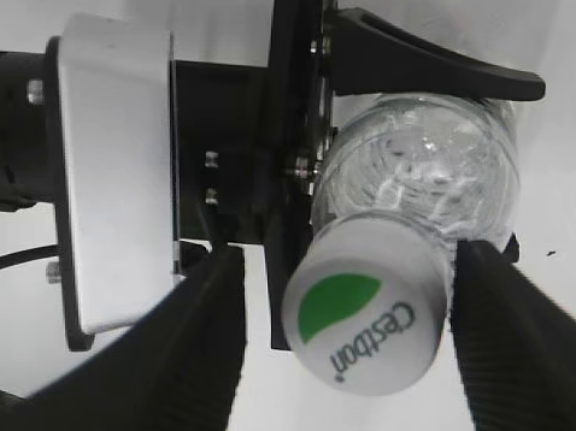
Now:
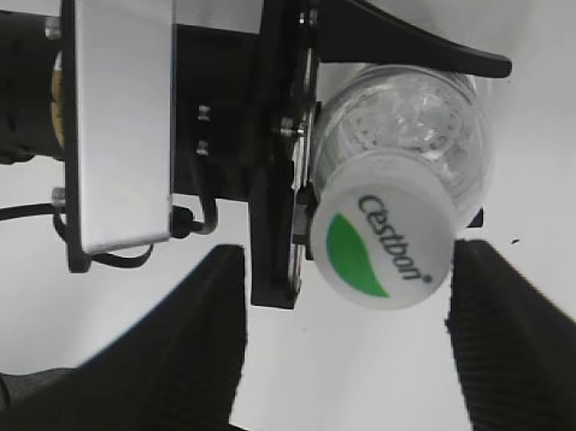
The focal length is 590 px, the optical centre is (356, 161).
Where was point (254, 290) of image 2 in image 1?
[274, 334]
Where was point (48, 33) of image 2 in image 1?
[32, 98]
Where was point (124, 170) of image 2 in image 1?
[123, 244]
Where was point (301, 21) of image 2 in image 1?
[313, 50]
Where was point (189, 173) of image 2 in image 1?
[199, 222]
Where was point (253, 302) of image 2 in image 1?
[274, 346]
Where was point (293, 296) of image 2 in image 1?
hidden
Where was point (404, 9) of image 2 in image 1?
[422, 20]
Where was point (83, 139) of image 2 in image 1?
[76, 214]
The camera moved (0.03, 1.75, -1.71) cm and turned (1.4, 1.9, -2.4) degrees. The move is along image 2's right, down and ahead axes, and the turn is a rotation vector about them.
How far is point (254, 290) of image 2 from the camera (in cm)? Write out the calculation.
Same point in image 1: (274, 334)
Lens distortion: small
With the camera's turn undone = (274, 334) rotated by (-1.4, -1.9, 2.4) degrees = (246, 347)
Disparity in y = 347 − 290 = 57 px
Pixels from centre = 347 − 161 = 186 px
Depth = (focal length × move down − pixels from centre × move ahead) / disparity = (590 × 1.75 − 186 × (-1.71)) / 57 = (1032.5 − (-318.06)) / 57 = 1350.56 / 57 = 23.7 cm
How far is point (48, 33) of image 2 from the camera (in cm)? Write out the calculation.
Same point in image 1: (32, 98)
Lens distortion: small
With the camera's turn undone = (32, 98) rotated by (-1.4, -1.9, 2.4) degrees = (10, 97)
Disparity in y = 97 − 33 = 64 px
Pixels from centre = 97 − 161 = -64 px
Depth = (focal length × move down − pixels from centre × move ahead) / disparity = (590 × 1.75 − (-64) × (-1.71)) / 64 = (1032.5 − 109.44) / 64 = 923.06 / 64 = 14.4 cm
